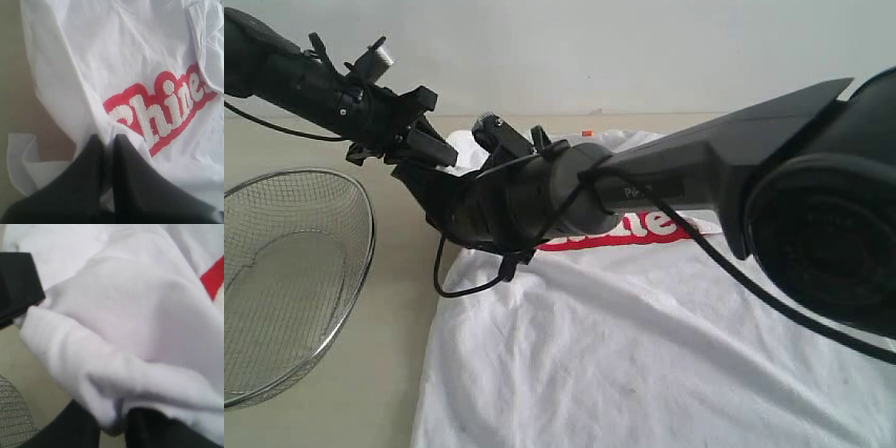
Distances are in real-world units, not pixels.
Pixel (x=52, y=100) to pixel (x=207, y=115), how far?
roughly 259 millimeters
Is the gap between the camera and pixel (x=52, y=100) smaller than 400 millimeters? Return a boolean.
True
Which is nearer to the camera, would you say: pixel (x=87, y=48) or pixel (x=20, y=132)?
I'd say pixel (x=20, y=132).
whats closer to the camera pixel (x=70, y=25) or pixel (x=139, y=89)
Pixel (x=70, y=25).
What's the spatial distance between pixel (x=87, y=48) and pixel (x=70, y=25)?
Roughly 22 millimeters.
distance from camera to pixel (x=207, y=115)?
It's about 348 millimeters away.
